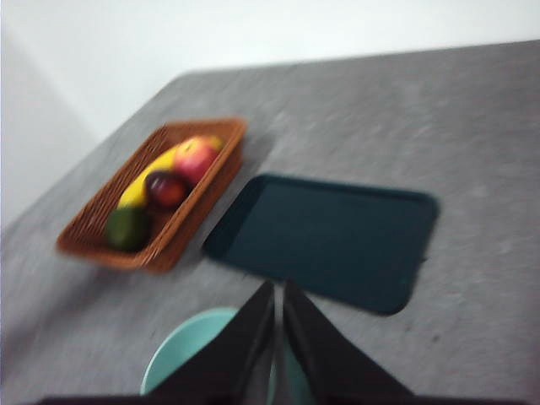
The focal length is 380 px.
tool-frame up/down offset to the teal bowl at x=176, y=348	19 centimeters down
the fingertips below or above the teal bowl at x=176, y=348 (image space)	above
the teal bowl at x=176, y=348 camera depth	36 centimeters
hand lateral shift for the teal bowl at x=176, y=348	9 centimeters left
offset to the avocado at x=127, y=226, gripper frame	20 centimeters left, 14 centimeters down, 36 centimeters forward
